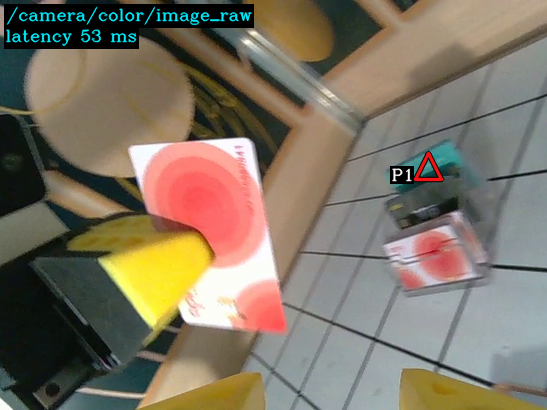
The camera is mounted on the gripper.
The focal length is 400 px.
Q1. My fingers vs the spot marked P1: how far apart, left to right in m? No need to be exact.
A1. In the left-right direction, the spot marked P1 is displaced from the claw by 0.10 m to the right.

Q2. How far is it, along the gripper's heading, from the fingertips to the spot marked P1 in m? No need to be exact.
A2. The remaining forward travel before the fingers are even with the spot marked P1 is 0.33 m.

